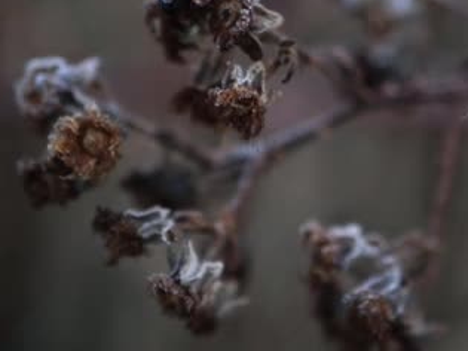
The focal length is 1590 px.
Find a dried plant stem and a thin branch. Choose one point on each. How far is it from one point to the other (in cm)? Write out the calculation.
Dried plant stem: at (275, 150), depth ≈ 23.4 cm
Thin branch: at (444, 182), depth ≈ 23.6 cm
Offset across the image ≈ 2.5 cm
Depth offset = 23.6 - 23.4 = 0.2 cm
Straight-line distance = √(offset across the image² + depth offset²) = √(2.5² + 0.2²) = 2.5 cm
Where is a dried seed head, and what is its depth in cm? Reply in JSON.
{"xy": [207, 8], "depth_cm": 20.3}
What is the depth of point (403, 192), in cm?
37.2
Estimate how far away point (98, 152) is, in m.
0.208
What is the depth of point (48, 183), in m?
0.217
